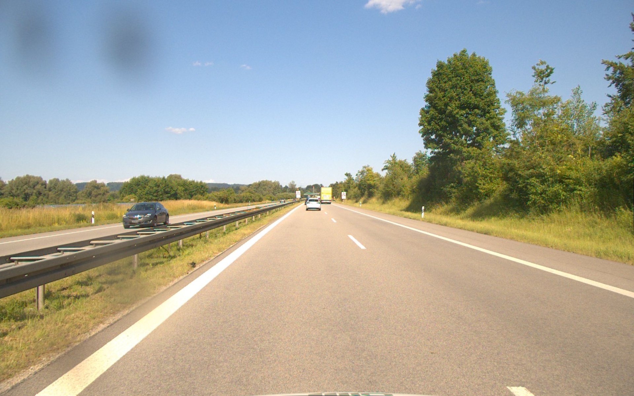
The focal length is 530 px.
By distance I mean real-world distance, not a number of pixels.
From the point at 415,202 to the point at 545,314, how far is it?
54148mm

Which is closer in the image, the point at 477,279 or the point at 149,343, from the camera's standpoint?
the point at 149,343

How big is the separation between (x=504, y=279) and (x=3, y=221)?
1397 inches

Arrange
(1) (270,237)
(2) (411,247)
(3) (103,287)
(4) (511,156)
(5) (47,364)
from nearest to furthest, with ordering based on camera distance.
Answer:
(5) (47,364)
(3) (103,287)
(2) (411,247)
(1) (270,237)
(4) (511,156)

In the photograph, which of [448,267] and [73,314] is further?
[448,267]

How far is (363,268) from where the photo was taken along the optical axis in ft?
38.5

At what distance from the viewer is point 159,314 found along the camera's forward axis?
22.3 ft

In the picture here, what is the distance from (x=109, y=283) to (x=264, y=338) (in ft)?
13.6

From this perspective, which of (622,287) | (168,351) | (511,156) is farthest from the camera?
(511,156)

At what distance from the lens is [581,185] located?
25236mm

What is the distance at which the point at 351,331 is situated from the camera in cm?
615

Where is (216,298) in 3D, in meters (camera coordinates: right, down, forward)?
(-1.56, 1.46, 7.86)

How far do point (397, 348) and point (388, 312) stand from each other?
1.70 metres

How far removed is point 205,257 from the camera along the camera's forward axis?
513 inches

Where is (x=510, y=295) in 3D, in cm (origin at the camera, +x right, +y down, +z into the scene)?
(302, 153, 853)

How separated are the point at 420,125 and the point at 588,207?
82.7ft

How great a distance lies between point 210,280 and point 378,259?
4.91 m

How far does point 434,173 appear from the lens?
5578cm

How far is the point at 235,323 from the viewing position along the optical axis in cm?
644

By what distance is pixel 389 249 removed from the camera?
51.7 ft

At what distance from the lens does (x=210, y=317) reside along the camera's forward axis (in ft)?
22.0

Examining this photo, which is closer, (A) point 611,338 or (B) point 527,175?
(A) point 611,338

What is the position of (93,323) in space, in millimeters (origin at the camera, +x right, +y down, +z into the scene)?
(-2684, 1441, 6272)
